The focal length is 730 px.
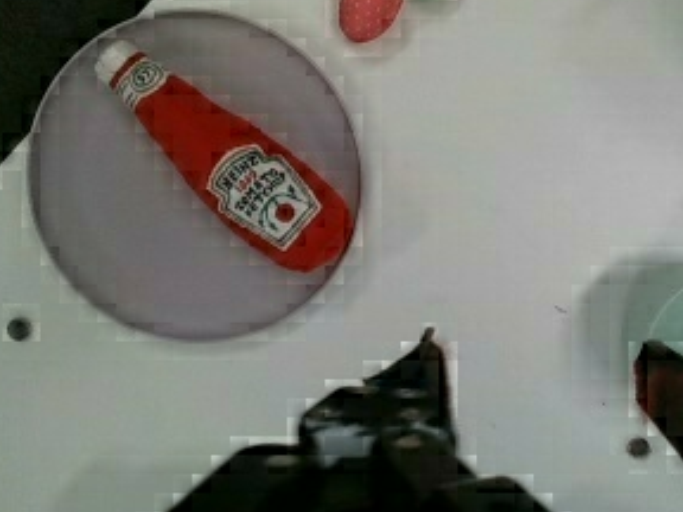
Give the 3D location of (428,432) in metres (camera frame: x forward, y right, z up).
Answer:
(0.116, 0.014, -0.028)

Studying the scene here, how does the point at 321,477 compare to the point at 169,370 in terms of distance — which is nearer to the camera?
the point at 321,477

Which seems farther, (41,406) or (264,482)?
(41,406)

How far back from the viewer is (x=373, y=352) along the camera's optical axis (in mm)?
582

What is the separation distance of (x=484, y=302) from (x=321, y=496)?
0.484 metres

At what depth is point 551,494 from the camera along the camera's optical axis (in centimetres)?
57.2

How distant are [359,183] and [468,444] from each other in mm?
224

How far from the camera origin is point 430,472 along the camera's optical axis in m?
0.097

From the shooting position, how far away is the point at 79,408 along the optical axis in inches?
23.41

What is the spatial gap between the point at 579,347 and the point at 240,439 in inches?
10.94

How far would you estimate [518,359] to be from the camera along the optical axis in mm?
575

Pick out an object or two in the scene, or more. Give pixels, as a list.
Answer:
- white table (506, 141)

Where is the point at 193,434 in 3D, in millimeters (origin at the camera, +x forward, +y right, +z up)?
(591, -115, -140)

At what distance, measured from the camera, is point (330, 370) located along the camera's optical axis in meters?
0.584

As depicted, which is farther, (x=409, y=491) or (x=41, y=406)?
(x=41, y=406)

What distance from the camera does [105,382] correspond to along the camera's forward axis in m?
0.593

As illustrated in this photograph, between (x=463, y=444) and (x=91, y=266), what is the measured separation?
321 millimetres

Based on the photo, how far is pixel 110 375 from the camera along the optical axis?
23.35 inches
